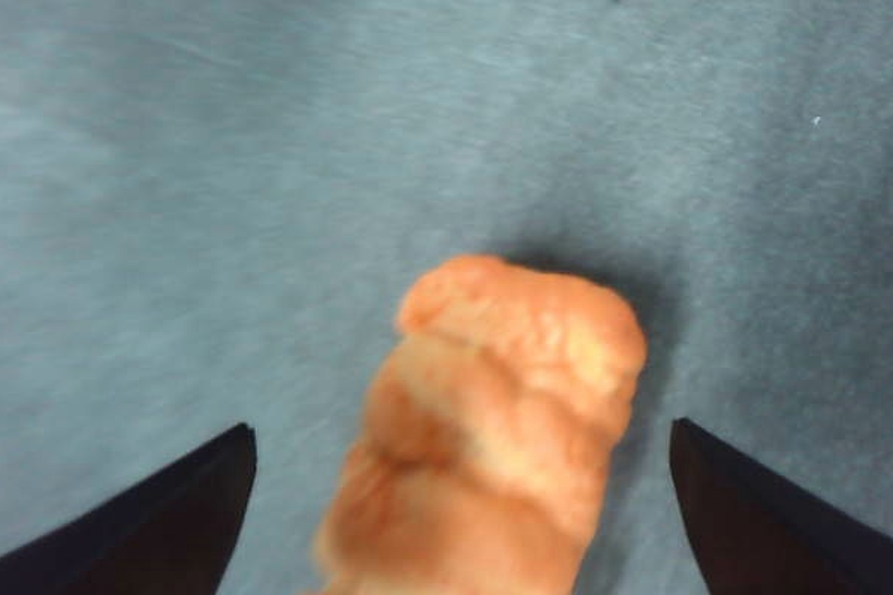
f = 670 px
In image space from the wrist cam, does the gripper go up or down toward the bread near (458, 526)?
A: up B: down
B
